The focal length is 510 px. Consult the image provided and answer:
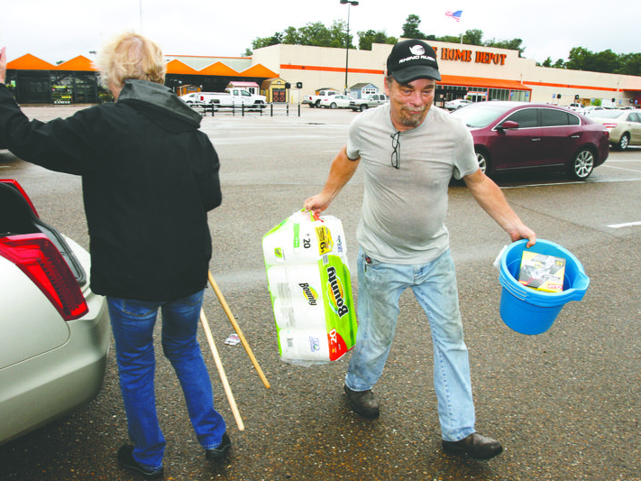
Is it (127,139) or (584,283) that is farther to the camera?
(584,283)

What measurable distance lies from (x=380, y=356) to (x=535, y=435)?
92 centimetres

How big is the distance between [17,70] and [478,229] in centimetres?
4651

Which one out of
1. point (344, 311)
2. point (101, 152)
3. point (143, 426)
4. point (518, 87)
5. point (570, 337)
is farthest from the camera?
point (518, 87)

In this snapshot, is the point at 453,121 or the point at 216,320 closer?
the point at 453,121

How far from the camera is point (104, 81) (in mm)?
2111

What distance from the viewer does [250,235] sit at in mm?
6204

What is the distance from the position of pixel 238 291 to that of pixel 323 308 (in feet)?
6.51

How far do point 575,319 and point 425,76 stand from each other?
2857 millimetres

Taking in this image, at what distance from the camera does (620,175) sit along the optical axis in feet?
40.1

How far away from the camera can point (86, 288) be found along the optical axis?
2.48 meters

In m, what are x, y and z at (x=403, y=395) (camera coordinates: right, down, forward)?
(0.49, 0.92, 3.03)

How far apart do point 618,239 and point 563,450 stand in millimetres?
4810

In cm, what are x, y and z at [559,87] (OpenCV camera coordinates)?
(3456, -2217, 7453)

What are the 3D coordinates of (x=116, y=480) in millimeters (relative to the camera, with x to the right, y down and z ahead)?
(-924, 1087, 2308)

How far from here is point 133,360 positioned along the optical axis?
7.09ft

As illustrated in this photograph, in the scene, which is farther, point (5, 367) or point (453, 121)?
point (453, 121)

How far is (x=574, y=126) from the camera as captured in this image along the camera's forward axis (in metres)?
11.0

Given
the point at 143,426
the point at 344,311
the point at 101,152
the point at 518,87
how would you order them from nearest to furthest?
the point at 101,152
the point at 143,426
the point at 344,311
the point at 518,87

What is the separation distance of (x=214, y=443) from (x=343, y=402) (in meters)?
0.84

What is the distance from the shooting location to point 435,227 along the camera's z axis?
8.26 feet

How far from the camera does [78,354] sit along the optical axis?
85.4 inches

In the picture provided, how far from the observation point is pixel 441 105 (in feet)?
167
